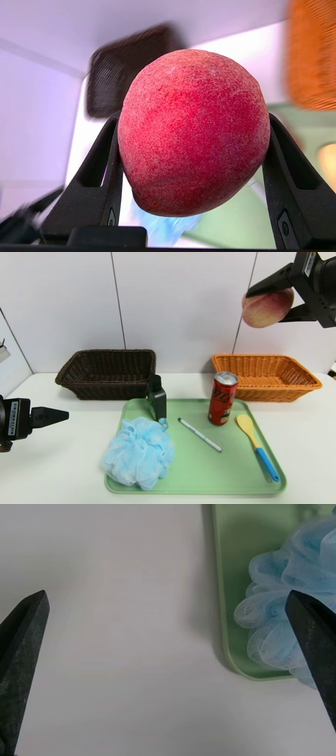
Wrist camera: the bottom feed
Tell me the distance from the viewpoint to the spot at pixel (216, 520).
~30.1 cm
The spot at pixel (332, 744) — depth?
~33.6 cm
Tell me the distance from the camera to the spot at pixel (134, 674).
~28.7 cm
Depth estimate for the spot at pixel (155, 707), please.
~29.2 cm
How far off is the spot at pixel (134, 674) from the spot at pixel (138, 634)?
~3.6 cm
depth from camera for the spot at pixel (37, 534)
~26.6 cm
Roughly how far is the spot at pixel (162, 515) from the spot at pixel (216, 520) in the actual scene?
~5.2 cm
